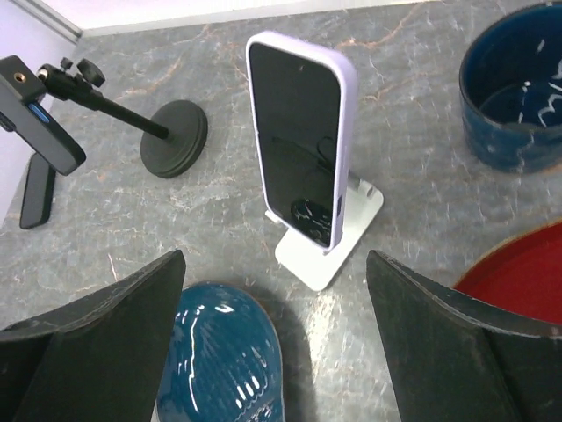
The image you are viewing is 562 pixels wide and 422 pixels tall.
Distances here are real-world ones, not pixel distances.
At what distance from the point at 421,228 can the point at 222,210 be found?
0.723 feet

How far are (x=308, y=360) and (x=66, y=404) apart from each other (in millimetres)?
273

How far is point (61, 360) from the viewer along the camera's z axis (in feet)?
0.216

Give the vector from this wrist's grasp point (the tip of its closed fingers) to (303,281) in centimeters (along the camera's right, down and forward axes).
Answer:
(2.5, 4.7, 18.5)

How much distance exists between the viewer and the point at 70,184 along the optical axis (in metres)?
0.580

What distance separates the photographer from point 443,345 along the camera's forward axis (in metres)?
0.083

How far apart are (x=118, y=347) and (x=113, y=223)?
17.91 inches

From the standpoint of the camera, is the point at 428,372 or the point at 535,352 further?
the point at 428,372

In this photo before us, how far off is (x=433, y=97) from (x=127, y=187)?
16.39 inches

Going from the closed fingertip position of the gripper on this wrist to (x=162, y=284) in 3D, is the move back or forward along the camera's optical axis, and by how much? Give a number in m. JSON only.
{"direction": "back", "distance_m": 0.026}

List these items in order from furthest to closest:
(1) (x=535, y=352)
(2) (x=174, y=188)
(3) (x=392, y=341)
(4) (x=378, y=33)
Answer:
(2) (x=174, y=188) → (4) (x=378, y=33) → (3) (x=392, y=341) → (1) (x=535, y=352)

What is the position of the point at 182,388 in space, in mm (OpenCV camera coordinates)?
(-100, 181, 350)

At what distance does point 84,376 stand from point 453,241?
0.917ft

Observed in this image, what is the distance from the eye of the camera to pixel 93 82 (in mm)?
347

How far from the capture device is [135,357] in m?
0.099

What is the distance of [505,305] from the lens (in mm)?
251

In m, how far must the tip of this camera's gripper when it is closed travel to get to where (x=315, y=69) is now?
0.096

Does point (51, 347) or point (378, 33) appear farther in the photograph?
point (378, 33)

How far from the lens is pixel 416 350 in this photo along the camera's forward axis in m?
0.099

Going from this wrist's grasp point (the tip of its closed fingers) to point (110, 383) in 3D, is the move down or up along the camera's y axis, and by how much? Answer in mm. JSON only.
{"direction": "down", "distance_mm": 22}

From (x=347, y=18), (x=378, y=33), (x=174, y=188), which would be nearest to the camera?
(x=378, y=33)

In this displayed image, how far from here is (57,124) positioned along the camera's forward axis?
1.016 ft

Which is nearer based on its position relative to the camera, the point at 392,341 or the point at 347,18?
the point at 392,341

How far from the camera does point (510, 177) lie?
274 mm

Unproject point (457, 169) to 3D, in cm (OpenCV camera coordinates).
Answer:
(15.4, -3.7, 29.4)

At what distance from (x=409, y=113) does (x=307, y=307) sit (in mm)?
209

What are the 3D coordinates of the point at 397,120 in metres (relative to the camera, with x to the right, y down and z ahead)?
(0.114, -0.089, 0.331)
